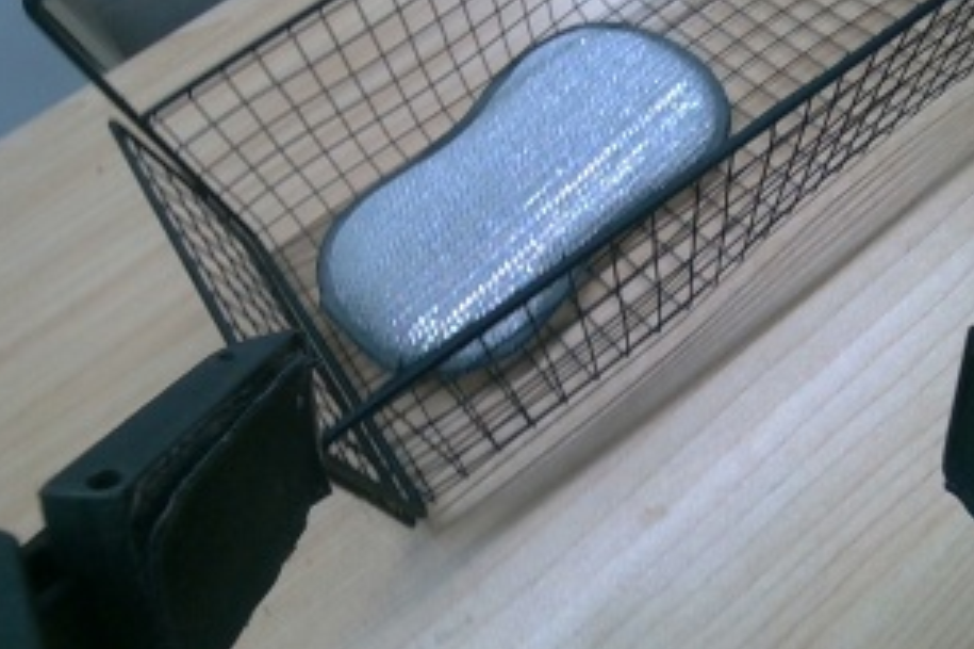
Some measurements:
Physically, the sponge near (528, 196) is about 16.7 cm in length.
